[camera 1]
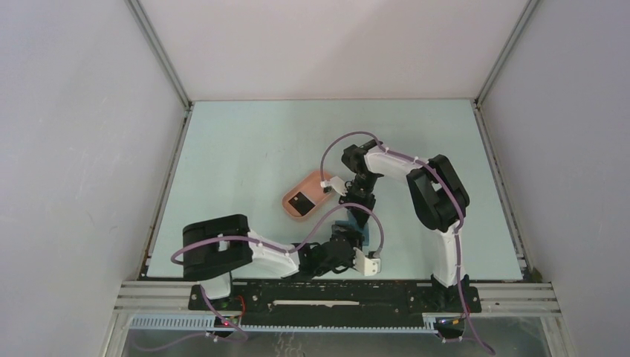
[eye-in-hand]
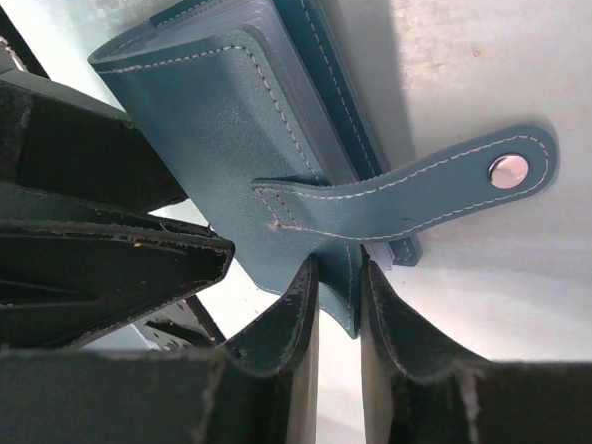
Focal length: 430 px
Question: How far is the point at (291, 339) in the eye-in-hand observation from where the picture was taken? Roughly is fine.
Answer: 81 millimeters

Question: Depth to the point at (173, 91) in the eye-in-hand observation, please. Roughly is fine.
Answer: 120 millimeters

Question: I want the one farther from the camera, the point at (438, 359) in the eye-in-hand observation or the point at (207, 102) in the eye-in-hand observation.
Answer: the point at (207, 102) in the eye-in-hand observation

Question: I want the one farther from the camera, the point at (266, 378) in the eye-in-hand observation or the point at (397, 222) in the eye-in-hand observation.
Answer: the point at (397, 222) in the eye-in-hand observation

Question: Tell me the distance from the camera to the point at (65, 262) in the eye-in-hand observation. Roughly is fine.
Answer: 106 millimeters

